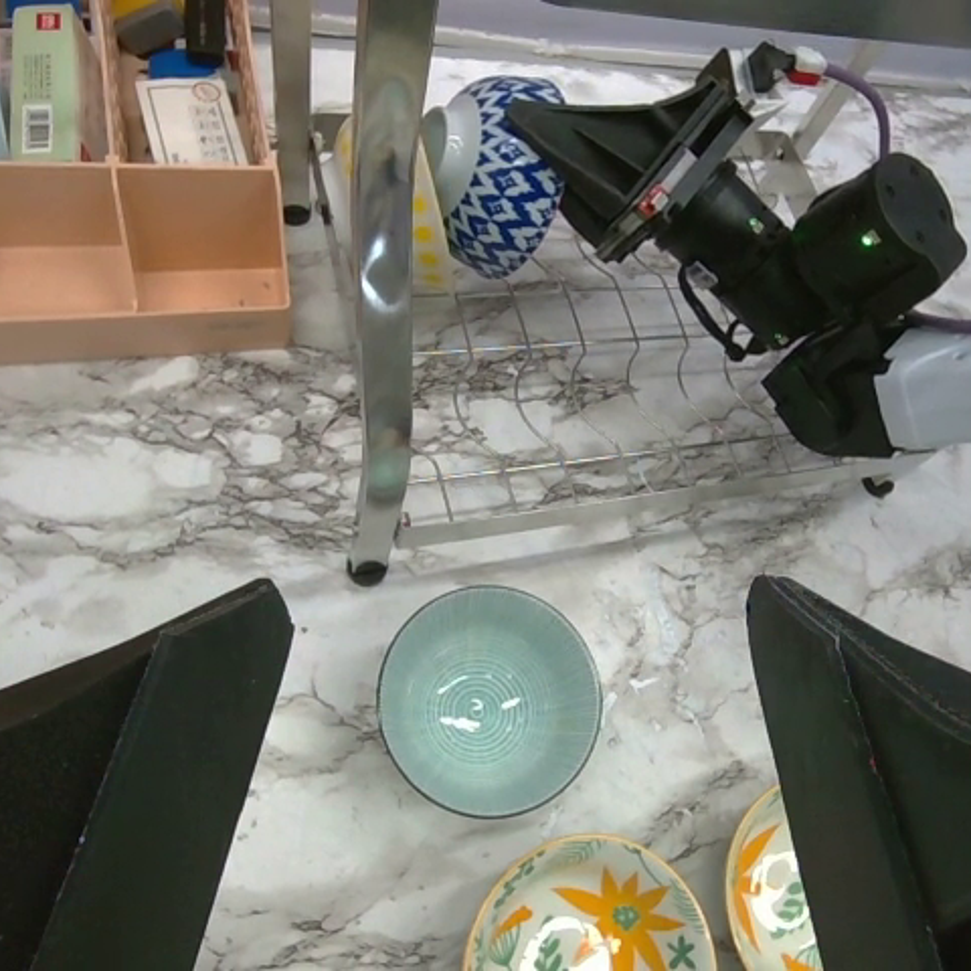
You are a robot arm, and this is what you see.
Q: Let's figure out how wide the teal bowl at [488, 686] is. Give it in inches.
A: 4.4 inches
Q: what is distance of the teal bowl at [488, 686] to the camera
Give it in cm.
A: 43.8 centimetres
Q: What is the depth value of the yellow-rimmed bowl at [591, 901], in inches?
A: 16.0 inches
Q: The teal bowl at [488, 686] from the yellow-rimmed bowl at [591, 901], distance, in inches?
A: 4.8 inches
